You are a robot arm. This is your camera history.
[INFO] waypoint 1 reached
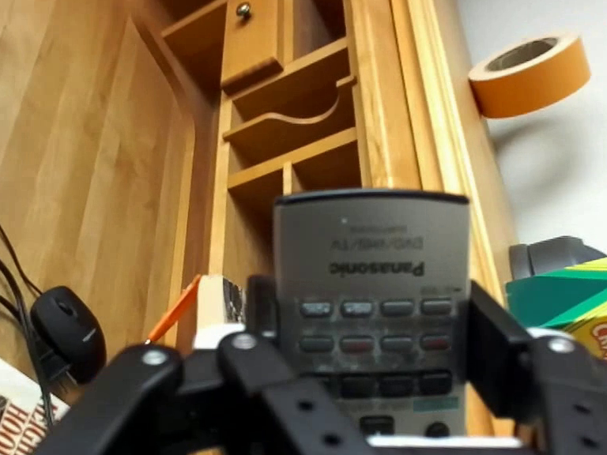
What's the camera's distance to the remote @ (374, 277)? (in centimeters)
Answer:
Approximately 14.6 cm.
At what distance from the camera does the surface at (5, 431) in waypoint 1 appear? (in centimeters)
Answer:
Approximately 47.0 cm.
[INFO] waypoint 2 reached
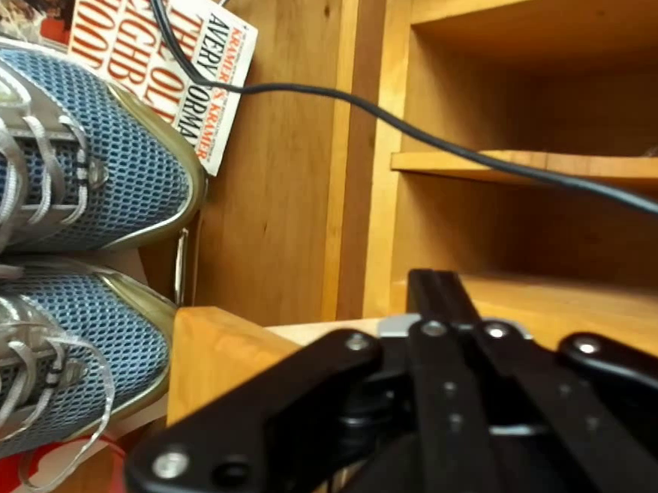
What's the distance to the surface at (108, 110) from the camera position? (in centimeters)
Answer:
Approximately 26.9 cm.
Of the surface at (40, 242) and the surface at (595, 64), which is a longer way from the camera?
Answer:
The surface at (595, 64).
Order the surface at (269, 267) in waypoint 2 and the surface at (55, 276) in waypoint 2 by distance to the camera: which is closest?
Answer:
The surface at (55, 276) in waypoint 2.
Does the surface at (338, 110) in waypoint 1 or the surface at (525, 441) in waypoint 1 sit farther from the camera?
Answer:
The surface at (338, 110) in waypoint 1.
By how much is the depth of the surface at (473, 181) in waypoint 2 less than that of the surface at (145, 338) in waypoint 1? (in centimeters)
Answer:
36.3 cm.
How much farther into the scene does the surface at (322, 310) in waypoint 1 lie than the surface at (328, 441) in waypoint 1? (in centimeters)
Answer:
Approximately 6.0 cm.
